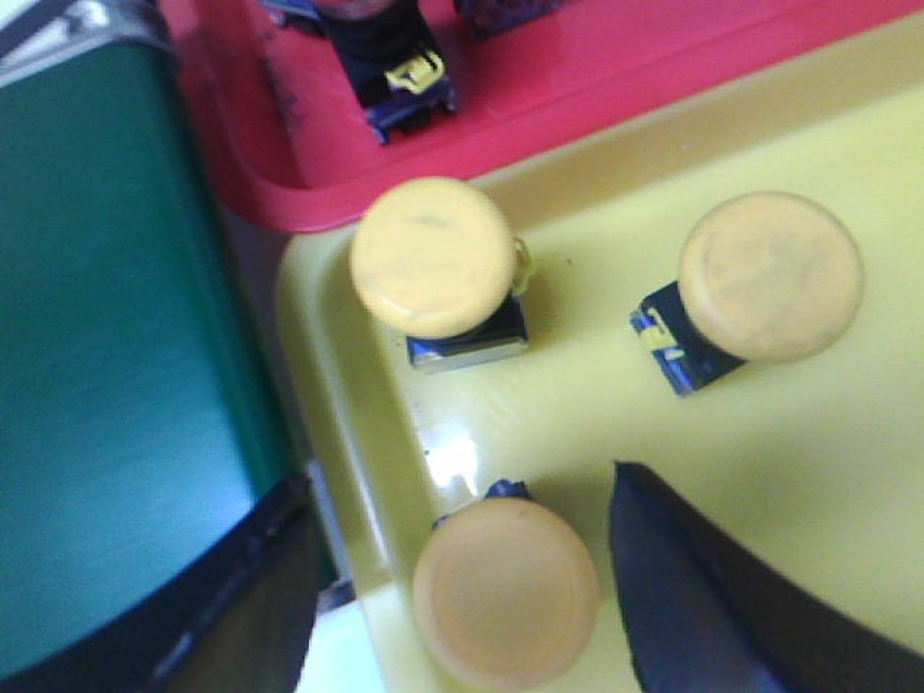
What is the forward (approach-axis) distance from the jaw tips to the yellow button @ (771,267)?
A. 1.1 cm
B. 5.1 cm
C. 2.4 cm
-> B
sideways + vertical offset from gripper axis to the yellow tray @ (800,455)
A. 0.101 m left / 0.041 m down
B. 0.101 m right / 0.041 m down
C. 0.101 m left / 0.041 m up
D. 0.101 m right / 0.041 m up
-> B
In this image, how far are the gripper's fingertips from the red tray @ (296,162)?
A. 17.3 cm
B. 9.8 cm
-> A
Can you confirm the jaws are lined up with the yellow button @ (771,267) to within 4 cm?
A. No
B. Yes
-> A
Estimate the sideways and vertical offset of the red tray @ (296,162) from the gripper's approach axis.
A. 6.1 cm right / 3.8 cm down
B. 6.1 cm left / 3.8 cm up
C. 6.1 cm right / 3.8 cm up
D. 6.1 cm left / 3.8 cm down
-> B
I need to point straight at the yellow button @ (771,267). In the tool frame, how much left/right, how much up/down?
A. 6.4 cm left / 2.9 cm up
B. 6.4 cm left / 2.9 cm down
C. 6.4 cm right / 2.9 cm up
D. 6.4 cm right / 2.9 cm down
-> C
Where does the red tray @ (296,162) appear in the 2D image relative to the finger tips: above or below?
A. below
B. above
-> B
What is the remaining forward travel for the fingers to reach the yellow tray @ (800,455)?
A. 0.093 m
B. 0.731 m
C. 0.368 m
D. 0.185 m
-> A
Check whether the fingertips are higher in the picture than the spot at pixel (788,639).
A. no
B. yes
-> B
